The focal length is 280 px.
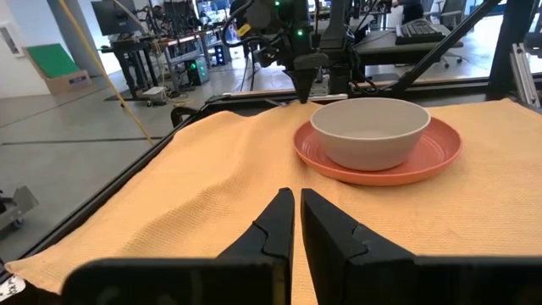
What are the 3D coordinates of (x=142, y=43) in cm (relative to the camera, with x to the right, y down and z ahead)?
(-197.4, -168.4, 411.3)

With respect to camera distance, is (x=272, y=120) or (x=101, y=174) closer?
(x=272, y=120)

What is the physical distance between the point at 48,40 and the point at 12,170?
379.2cm

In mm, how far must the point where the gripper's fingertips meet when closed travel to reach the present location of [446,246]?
237

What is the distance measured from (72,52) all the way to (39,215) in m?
5.009

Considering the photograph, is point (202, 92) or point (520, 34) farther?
point (202, 92)

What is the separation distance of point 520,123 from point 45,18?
23.308 ft

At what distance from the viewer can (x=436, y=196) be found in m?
0.338

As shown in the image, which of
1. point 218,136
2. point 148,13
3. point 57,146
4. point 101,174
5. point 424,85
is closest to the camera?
point 218,136

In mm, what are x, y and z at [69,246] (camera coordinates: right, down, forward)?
(-253, 113, 337)

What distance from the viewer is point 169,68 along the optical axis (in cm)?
471.6

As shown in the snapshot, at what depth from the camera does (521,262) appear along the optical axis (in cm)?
3.5

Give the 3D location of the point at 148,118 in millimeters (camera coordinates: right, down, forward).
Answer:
(-1726, -510, 3781)

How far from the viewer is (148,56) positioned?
4.527 metres

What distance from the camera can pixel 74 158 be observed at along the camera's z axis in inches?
113.30

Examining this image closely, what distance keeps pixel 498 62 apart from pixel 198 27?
5.179 meters

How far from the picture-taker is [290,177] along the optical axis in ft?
1.341

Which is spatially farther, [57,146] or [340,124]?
[57,146]

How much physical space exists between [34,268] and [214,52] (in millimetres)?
5849

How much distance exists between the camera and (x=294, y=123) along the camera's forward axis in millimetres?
585

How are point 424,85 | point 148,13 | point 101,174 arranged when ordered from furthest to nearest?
point 148,13 → point 101,174 → point 424,85

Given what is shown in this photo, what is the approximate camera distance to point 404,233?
0.289 metres

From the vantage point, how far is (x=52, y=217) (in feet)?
6.485

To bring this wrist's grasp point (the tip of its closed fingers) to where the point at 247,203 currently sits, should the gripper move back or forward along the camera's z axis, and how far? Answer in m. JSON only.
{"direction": "forward", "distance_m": 0.263}

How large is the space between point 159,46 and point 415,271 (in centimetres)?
511.0

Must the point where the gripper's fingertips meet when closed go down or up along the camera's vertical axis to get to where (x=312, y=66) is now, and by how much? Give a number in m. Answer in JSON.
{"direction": "up", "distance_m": 0.179}

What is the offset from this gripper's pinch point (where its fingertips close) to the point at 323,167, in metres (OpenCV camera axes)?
(0.059, -0.002, 0.271)
